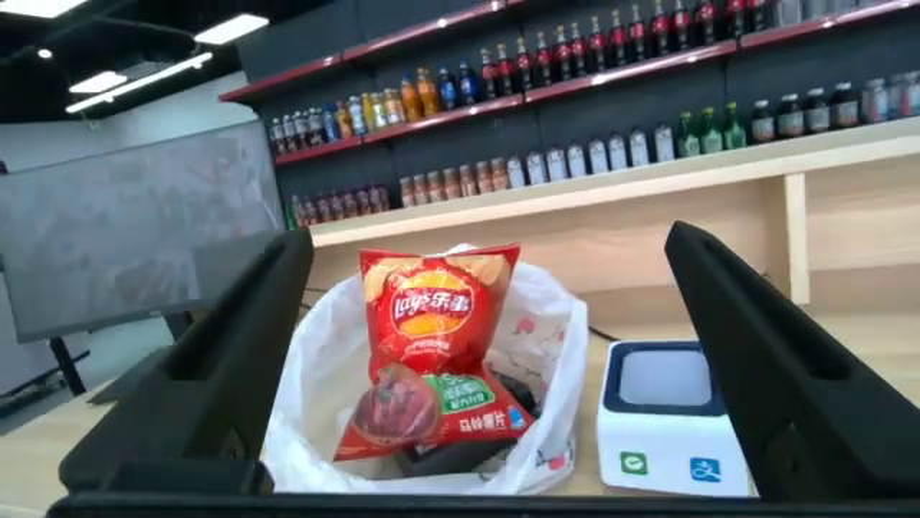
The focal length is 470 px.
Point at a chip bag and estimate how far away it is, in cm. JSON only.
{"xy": [436, 402], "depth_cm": 34.9}
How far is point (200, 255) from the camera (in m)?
0.73
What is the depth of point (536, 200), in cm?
62.3
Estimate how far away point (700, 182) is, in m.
0.55
